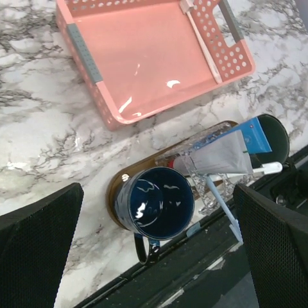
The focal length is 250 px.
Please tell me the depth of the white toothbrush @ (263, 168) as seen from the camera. ~35.9 cm
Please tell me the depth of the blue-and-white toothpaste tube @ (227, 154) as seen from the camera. ~28.8 cm
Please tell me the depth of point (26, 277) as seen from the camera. ~9.5 cm
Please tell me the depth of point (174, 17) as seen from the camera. ~49.6 cm
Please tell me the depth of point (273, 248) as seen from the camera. ~9.3 cm
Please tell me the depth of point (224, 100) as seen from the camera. ~51.9 cm
